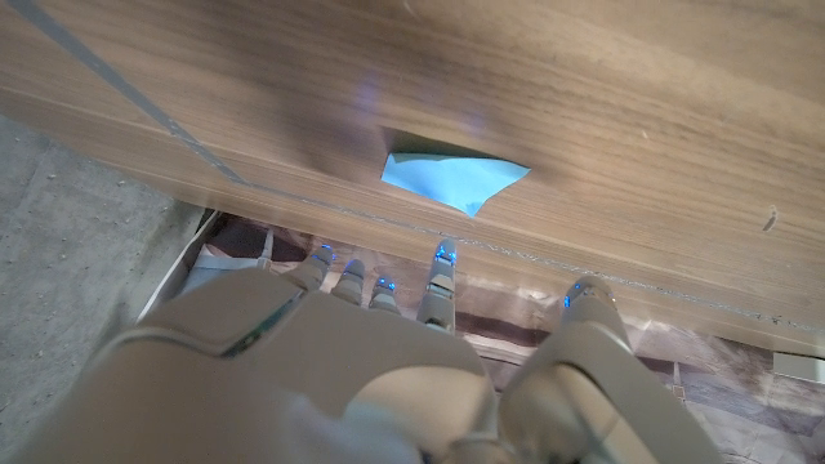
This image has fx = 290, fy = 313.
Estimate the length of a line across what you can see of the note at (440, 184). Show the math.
Real span ≈ 8.4 cm
Edges: (383, 180), (502, 189)
Apparent span = sqrt((502 - 383)^2 + (189 - 180)^2) = 119 px
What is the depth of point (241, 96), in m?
0.15
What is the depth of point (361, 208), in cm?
30.5
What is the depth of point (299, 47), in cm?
10.9
